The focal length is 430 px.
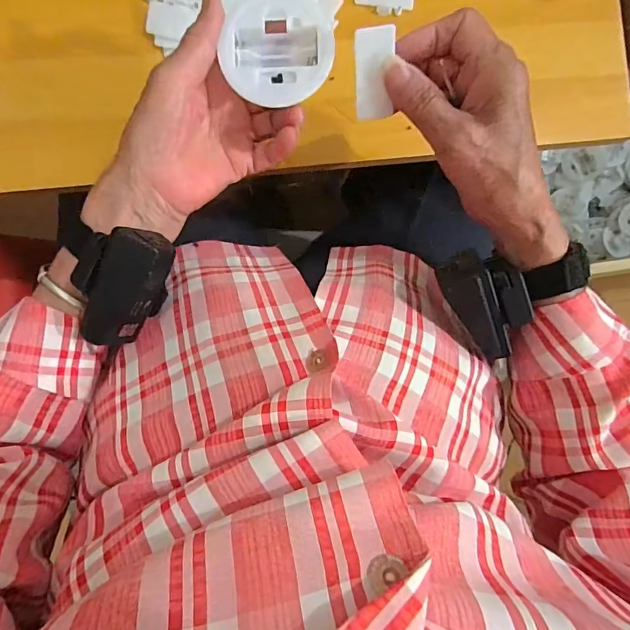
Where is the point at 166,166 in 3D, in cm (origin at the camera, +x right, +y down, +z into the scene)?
(-9.0, -8.9, 25.4)

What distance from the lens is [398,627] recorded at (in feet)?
0.44

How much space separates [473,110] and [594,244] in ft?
2.37

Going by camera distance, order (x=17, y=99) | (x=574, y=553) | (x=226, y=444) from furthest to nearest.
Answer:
1. (x=17, y=99)
2. (x=574, y=553)
3. (x=226, y=444)

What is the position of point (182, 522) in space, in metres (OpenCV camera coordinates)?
(-0.059, 0.092, 0.188)

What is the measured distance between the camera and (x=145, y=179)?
0.829 ft

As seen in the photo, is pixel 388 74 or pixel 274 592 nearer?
pixel 274 592

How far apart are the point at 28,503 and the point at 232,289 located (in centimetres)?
16.5

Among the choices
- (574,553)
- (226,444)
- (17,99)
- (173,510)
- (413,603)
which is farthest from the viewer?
(17,99)

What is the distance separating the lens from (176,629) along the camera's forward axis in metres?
0.14

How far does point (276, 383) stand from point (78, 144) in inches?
10.18

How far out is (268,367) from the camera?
9.49 inches

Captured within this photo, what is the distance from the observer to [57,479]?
249 mm

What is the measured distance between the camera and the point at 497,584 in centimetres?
16.5

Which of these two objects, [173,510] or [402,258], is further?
[402,258]

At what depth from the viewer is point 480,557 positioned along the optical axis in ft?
0.58

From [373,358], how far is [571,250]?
132 millimetres

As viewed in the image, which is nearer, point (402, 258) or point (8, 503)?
point (8, 503)

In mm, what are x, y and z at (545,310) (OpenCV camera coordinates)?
(139, -3, 271)

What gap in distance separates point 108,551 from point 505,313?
0.797 feet

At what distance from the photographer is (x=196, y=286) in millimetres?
288

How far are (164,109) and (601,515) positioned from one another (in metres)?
0.34

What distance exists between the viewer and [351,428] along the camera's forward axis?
21.4 cm
